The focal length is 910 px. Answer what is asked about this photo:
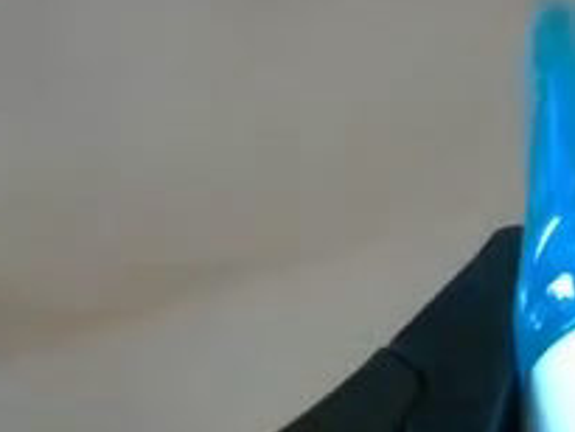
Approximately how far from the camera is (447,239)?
19.6cm

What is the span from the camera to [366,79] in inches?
7.01

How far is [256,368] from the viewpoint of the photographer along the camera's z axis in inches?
8.74

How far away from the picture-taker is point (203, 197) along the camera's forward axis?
19.8 cm

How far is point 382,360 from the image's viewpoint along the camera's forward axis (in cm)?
7.4

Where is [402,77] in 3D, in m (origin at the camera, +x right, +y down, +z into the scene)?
(0.022, -0.027, 0.176)

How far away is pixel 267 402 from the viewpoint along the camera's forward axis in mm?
227

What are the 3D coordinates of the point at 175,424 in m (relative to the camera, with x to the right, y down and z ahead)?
(-0.024, 0.049, 0.234)

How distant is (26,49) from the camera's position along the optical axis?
0.18 meters

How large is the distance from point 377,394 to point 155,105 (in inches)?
5.05

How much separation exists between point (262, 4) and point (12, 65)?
0.05 m

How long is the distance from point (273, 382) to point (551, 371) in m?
0.16

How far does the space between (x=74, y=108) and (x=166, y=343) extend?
6.0 cm

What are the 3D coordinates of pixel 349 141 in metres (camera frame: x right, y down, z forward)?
(0.013, -0.015, 0.186)

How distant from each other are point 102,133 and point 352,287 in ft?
0.20

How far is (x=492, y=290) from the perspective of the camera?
0.279 ft

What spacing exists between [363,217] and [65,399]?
8.5 cm

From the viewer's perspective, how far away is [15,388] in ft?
0.77
